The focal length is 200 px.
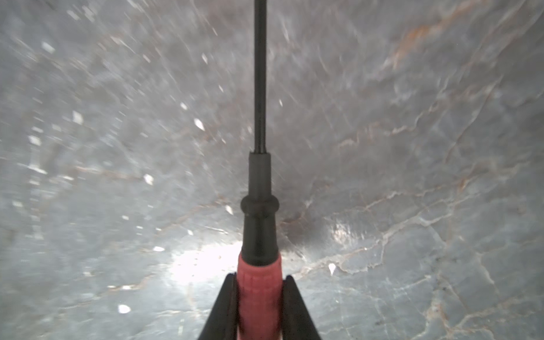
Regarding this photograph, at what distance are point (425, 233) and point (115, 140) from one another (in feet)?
0.686

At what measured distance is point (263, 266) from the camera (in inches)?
2.76

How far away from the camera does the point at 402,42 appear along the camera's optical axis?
0.115m

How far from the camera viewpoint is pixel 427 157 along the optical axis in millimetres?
123

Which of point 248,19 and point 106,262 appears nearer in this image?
point 248,19

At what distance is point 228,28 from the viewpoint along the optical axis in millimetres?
116

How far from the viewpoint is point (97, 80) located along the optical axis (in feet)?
0.399

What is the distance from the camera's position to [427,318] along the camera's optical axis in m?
0.136

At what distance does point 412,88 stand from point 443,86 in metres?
0.017

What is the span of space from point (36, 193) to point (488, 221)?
11.85 inches

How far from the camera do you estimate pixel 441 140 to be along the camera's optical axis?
0.121 metres

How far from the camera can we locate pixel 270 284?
0.071m

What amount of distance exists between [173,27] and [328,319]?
0.671 feet

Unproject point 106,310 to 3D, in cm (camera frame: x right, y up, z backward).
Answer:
(-12.5, -9.9, -14.2)

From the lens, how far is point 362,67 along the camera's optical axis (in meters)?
0.117

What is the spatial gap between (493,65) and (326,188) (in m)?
0.111

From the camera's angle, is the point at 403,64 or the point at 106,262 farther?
the point at 106,262

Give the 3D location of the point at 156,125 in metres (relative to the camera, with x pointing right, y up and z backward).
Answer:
(-0.075, 0.027, -0.124)

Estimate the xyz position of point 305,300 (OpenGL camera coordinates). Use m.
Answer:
(0.023, -0.084, -0.137)

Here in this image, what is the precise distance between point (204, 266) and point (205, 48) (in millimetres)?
133
